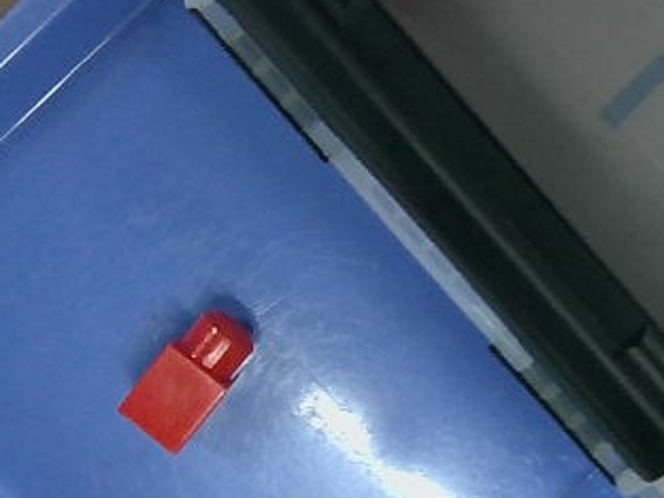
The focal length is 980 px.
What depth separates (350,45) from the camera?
0.260 metres

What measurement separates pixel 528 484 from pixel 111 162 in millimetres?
234

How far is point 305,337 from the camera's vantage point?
1.445 feet

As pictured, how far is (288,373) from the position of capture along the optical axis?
1.451ft

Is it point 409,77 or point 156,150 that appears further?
point 156,150

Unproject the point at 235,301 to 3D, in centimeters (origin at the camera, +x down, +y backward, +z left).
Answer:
(2.3, -44.2, 4.3)

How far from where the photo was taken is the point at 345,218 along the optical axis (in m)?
0.435

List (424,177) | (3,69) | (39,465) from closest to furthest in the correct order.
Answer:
(424,177), (3,69), (39,465)

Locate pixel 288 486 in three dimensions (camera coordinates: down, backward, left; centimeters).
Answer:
(10.8, -44.5, 2.0)

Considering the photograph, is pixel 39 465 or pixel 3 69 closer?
pixel 3 69

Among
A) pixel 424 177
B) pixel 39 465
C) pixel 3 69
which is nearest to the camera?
pixel 424 177

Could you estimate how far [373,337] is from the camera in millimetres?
438

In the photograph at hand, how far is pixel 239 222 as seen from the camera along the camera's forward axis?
17.29 inches

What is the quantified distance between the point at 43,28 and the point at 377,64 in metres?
0.204

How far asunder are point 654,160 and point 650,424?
0.630 feet

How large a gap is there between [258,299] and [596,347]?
21.0cm

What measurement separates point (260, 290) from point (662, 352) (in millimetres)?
216

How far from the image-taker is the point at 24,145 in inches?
17.46

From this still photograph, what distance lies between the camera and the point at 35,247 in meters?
0.447

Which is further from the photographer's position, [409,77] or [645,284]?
[645,284]

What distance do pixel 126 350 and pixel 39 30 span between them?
0.453 ft

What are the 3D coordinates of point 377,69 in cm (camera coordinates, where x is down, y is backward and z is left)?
(-4.7, -26.1, -1.2)

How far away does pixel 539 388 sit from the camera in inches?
10.76
